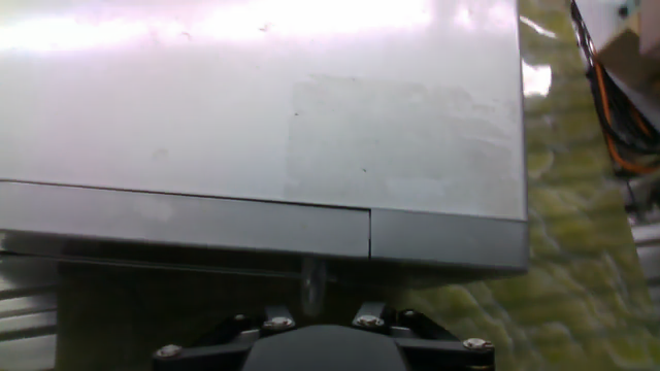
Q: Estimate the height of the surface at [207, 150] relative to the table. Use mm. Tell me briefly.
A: It's 269 mm up.
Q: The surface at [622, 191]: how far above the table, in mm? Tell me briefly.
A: It's 0 mm up.
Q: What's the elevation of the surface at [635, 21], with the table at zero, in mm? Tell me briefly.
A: It's 58 mm up.
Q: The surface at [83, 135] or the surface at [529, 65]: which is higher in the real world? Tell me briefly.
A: It's the surface at [83, 135].
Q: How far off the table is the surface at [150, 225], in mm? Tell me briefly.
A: It's 267 mm up.
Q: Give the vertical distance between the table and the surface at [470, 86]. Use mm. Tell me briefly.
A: It's 269 mm up.
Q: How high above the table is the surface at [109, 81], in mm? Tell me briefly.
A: Its height is 269 mm.
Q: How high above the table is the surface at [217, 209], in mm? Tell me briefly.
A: Its height is 267 mm.
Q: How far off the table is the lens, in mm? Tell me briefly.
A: The camera is at 492 mm.
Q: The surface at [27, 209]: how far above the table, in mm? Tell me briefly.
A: It's 268 mm up.
